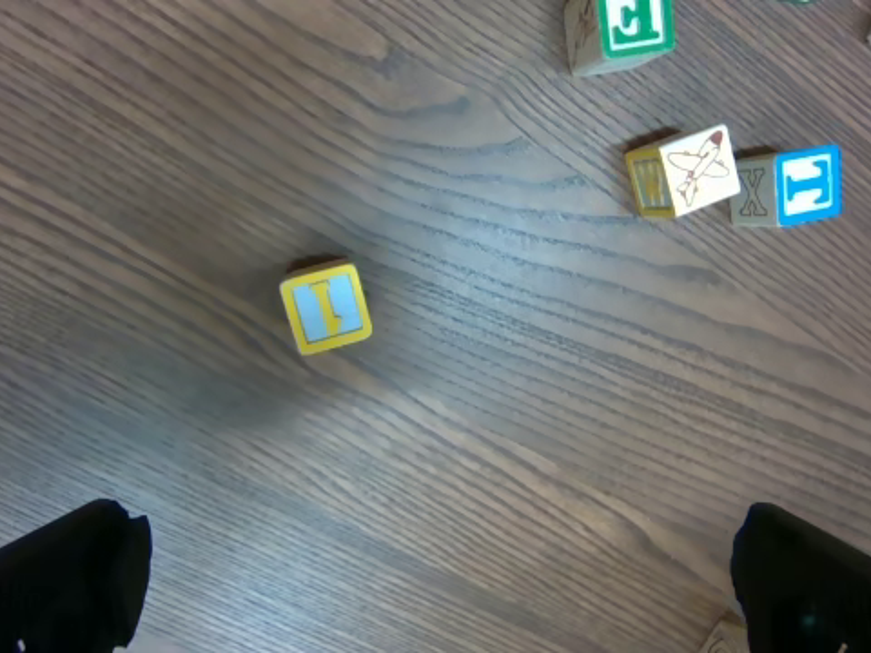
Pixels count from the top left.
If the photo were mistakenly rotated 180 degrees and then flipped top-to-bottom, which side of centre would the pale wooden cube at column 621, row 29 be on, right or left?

Left

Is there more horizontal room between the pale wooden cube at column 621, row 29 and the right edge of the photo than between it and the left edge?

No

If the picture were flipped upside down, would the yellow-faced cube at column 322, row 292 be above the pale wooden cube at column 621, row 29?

Yes

